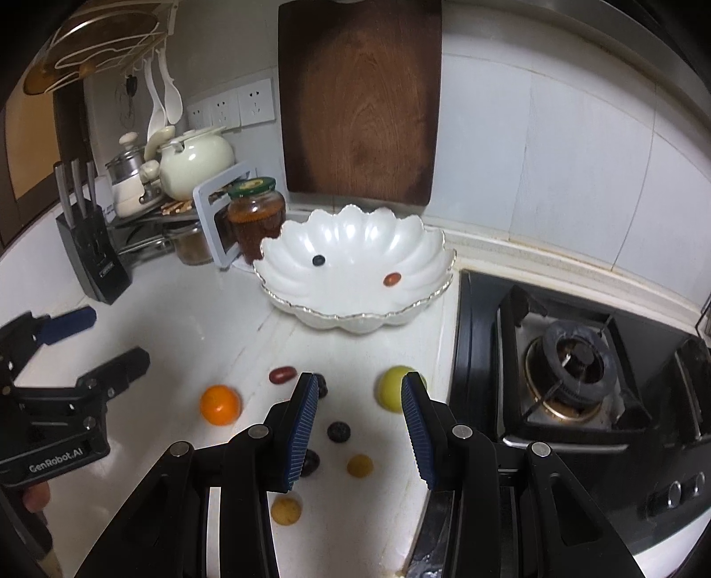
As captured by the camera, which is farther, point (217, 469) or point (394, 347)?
point (394, 347)

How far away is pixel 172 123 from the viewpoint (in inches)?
14.13

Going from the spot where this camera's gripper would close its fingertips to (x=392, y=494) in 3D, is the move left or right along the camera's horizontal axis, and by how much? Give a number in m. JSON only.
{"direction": "right", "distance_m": 0.028}

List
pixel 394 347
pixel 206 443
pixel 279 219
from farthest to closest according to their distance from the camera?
pixel 279 219 → pixel 394 347 → pixel 206 443

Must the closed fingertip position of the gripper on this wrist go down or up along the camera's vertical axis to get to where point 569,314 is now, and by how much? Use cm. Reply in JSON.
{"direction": "up", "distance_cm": 2.4}

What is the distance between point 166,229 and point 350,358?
433 millimetres

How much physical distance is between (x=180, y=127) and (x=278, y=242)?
454mm

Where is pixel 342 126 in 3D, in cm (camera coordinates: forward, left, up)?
(37.3, 2.6, 28.7)

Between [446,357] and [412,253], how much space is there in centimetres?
19.7

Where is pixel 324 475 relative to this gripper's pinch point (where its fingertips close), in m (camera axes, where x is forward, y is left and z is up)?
(0.088, 0.033, -0.121)

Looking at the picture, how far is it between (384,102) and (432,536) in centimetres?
52.4

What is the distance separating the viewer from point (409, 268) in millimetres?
432

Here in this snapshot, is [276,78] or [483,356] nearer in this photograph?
[483,356]

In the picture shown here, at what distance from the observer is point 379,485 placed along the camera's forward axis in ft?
0.686

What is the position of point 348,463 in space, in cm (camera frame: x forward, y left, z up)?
(21.8, 1.0, -14.3)

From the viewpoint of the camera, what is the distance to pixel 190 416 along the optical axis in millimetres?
255

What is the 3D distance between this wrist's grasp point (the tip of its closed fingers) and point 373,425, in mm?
153

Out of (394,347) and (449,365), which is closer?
(449,365)

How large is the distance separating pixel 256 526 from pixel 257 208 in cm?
42.6

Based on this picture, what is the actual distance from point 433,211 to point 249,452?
47.4 centimetres

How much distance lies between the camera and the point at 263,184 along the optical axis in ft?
1.280

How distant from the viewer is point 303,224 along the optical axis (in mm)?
453

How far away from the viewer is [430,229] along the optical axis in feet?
1.572

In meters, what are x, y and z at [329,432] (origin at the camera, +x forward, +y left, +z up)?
(0.241, 0.029, -0.122)

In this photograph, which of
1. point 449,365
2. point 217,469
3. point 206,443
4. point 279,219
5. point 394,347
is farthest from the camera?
point 279,219

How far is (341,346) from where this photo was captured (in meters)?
0.335

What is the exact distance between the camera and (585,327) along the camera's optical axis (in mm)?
268
